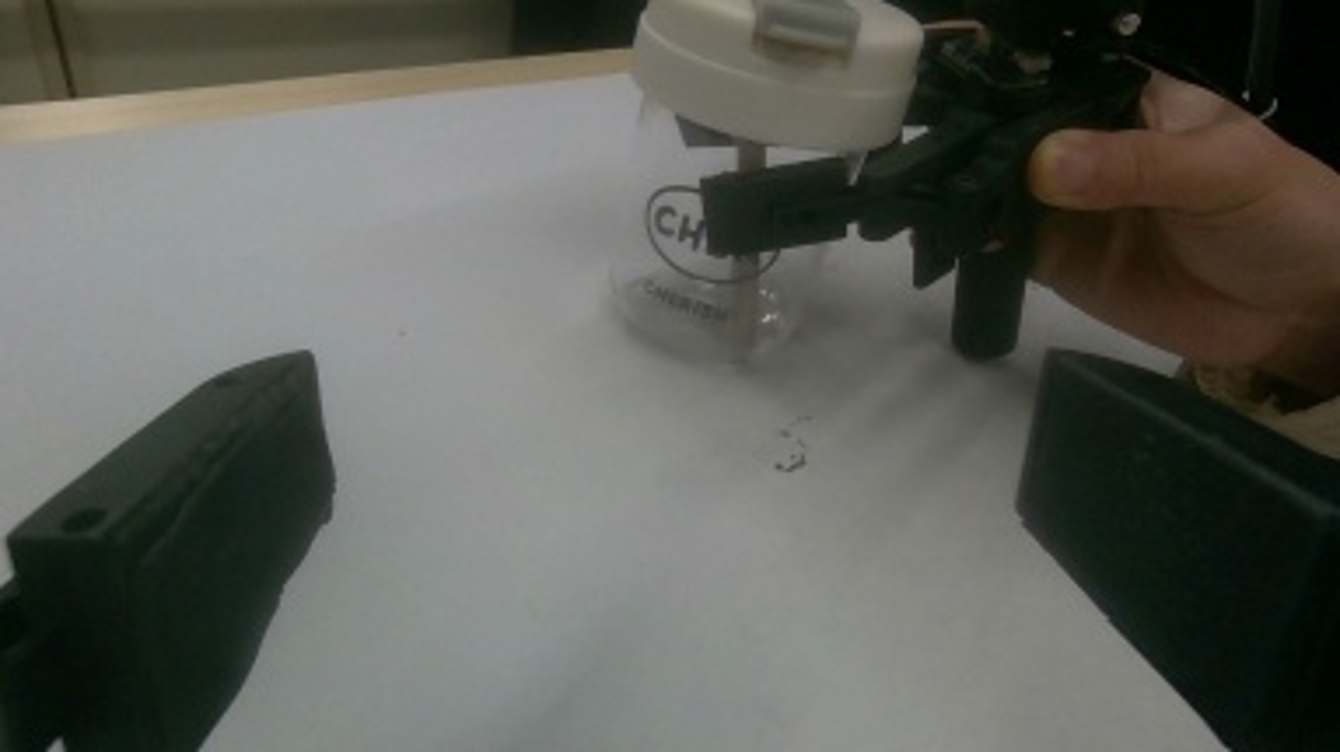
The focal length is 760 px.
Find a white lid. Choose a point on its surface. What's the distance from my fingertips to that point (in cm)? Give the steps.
Where the fingertips would meet: at (663, 383), depth ≈ 11.4 cm
White lid: at (774, 57), depth ≈ 19.1 cm
Forward = object depth - fingertip depth = 19.1 - 11.4 = 7.7 cm
Right of the fingertips ≈ 3.5 cm
Down from the fingertips ≈ -7.7 cm
Distance = sqrt(forward^2 + right^2 + down^2) = sqrt(7.7^2 + 3.5^2 + (-7.7)^2) = 11.4 cm
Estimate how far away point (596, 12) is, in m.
1.439
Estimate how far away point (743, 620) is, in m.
0.182
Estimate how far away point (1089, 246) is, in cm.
24.8
